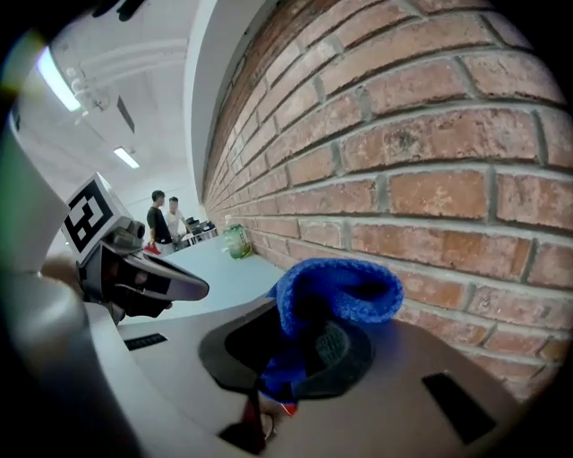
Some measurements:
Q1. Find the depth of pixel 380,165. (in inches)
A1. 5.3

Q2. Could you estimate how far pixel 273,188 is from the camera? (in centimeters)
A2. 33.3

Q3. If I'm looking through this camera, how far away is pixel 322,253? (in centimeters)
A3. 26.7

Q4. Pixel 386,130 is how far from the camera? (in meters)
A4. 0.112

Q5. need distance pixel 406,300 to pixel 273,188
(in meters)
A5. 0.349

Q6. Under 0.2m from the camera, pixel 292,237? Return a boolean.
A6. false

